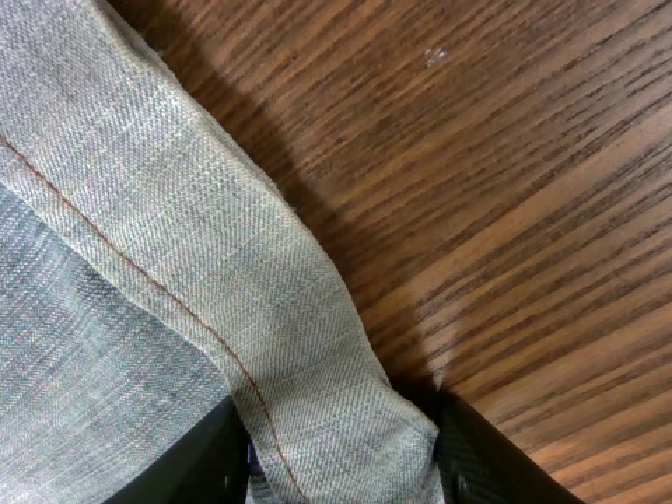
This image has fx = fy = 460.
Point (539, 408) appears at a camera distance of four inches.
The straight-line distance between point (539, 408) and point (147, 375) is three inches.
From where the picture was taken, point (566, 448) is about four inches away.
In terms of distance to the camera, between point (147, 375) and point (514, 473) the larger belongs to point (147, 375).
